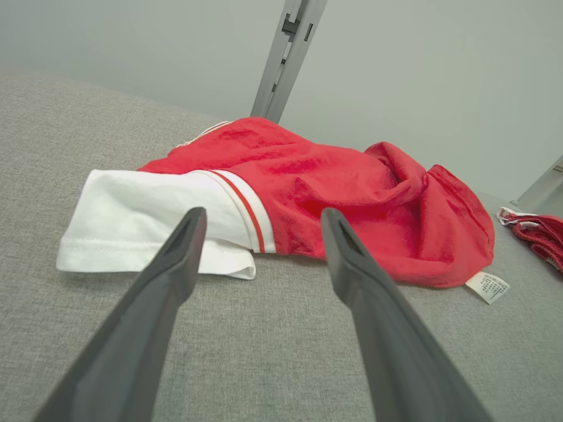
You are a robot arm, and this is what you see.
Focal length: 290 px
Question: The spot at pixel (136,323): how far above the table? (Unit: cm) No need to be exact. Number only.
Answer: 10

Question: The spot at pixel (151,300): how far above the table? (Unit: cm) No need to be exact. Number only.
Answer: 10

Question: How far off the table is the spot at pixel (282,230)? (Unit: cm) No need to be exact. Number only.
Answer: 3

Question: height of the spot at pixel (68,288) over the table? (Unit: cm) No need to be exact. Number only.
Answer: 0

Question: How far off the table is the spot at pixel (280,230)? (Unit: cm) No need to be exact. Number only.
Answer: 3

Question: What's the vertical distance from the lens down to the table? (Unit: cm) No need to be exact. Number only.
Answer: 17

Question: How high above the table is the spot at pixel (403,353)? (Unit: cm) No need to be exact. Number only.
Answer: 12

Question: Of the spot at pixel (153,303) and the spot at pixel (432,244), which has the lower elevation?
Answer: spot at pixel (432,244)

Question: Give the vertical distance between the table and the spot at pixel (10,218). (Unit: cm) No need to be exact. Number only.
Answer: 0

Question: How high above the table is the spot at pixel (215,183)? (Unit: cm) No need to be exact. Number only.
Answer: 5

